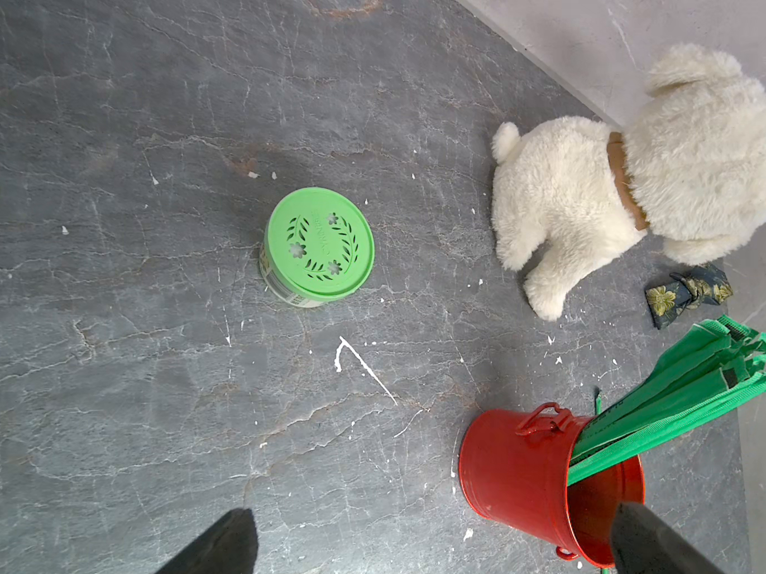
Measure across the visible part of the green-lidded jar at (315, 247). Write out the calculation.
True span ≈ 6.6 cm
Edges: (265, 236), (373, 261)
Span in pixels = √((373 - 265)² + (261 - 236)²) = 111 px
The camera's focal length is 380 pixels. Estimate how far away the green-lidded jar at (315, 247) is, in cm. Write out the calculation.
Depth = focal length × true span / span in pixels = 380 × 6.6 / 111 = 22.6 cm
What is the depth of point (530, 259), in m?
0.411
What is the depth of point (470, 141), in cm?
38.9
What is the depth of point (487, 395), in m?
0.357
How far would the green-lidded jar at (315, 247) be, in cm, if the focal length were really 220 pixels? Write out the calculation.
Depth = focal length × true span / span in pixels = 220 × 6.6 / 111 = 13.1 cm
